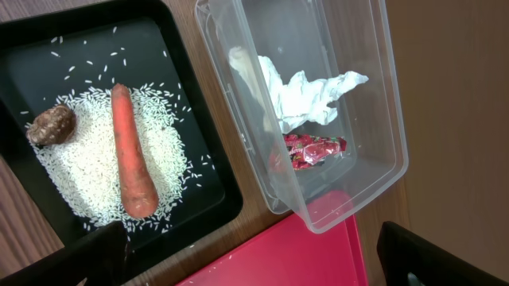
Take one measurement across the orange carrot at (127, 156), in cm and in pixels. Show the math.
True span ≈ 13.3 cm
Edges: (111, 95), (144, 216)
Span in pixels = √((144 − 111)² + (216 − 95)²) = 125 px
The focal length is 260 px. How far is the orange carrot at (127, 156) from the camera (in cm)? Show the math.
Depth = focal length × true span / span in pixels = 260 × 13.3 / 125 = 27.7 cm
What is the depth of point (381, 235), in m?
0.10
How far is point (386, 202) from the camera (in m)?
0.53
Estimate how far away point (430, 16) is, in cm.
46.6
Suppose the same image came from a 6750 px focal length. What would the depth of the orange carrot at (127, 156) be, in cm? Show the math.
Depth = focal length × true span / span in pixels = 6750 × 13.3 / 125 = 718.2 cm
